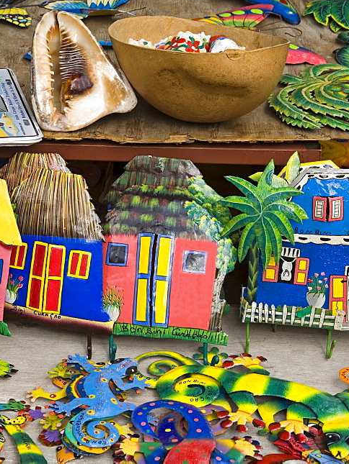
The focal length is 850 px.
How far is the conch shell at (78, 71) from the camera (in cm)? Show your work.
Endpoints: (64, 11), (64, 131)
Real size ≈ 33.8 cm
Size in the image = 131 − 11 = 120 px
Depth = focal length × real size ÷ size in the image = 850 × 33.8 ÷ 120 = 239.4 cm
